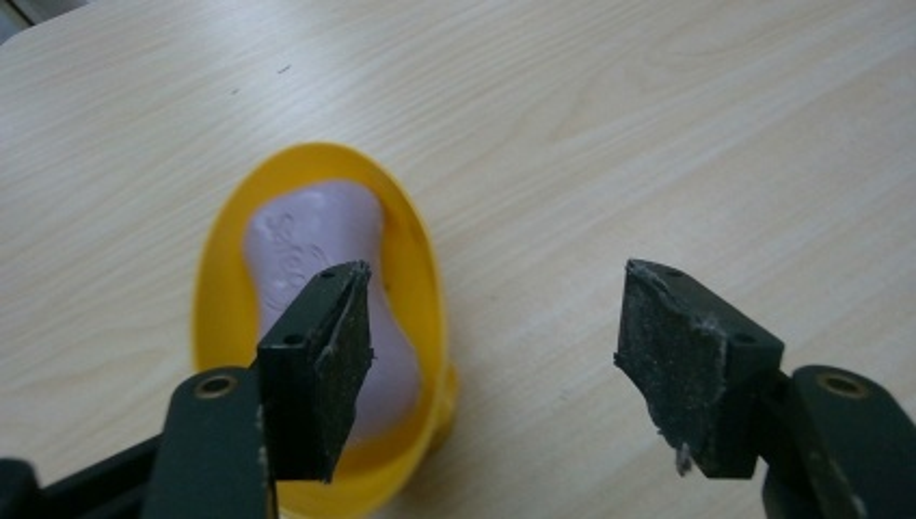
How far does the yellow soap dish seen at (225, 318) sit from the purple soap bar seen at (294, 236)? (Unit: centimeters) My estimate is 3.4 cm.
